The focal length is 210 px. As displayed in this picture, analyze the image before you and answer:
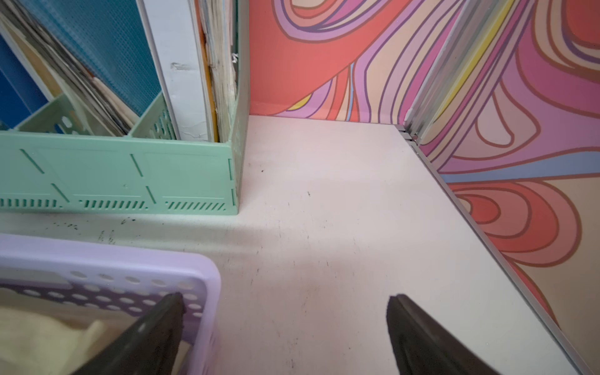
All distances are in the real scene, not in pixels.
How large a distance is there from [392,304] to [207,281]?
0.09 metres

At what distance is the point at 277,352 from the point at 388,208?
0.673ft

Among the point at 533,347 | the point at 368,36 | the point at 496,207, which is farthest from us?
the point at 368,36

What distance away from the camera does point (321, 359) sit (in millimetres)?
163

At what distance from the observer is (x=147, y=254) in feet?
0.38

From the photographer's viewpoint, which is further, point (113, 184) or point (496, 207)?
point (496, 207)

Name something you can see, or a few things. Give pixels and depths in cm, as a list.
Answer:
- mint-green file holder (129, 182): 20.1 cm
- cream cloth (42, 337): 9.1 cm

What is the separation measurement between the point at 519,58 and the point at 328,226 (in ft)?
1.12

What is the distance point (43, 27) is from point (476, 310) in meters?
0.42

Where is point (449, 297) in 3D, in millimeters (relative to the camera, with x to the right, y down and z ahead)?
(158, 104, 211)

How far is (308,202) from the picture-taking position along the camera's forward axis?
265mm

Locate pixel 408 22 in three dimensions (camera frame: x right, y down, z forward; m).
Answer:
(0.197, -0.259, 0.353)

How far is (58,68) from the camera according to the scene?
0.17 meters

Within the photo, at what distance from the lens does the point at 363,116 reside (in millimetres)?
456

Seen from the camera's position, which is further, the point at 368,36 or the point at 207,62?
the point at 368,36

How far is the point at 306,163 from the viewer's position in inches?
12.50

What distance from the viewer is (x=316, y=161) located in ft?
1.07

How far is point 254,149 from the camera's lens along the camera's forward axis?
0.33 m
